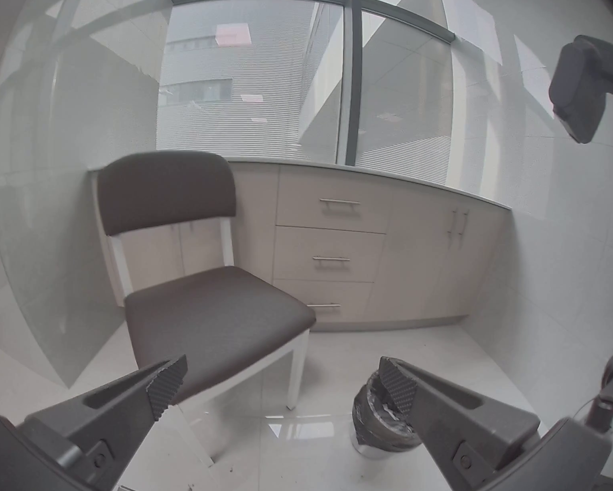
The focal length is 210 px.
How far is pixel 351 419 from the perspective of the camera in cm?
58.0

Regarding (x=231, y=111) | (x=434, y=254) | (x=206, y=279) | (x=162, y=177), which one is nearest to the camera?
(x=162, y=177)

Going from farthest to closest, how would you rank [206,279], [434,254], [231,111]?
[231,111], [434,254], [206,279]

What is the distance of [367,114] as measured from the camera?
1117 millimetres

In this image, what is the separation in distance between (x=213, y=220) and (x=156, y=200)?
0.278 meters

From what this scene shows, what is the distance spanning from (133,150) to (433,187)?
1462 millimetres

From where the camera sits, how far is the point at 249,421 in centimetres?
52.3

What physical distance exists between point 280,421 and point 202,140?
4.584 feet

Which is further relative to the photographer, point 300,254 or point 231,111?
point 231,111

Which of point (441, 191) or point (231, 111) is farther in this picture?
point (231, 111)

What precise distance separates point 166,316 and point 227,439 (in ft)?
1.525

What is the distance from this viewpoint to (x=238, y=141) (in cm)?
107.0

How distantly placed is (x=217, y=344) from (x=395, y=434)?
453 millimetres

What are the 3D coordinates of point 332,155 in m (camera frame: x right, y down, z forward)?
(0.155, -0.521, 1.155)

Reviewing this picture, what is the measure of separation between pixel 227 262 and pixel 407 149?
1.279 m

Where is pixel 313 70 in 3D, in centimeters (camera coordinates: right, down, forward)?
(7.0, -99.2, 97.9)

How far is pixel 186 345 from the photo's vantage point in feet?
0.981

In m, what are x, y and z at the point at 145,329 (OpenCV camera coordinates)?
(-0.309, 0.163, 0.306)

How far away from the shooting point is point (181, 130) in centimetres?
99.2

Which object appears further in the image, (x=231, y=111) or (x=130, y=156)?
(x=231, y=111)

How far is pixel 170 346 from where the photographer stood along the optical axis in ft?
0.939

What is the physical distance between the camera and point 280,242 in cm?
78.0

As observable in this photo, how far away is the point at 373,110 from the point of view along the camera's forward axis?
3.658 feet
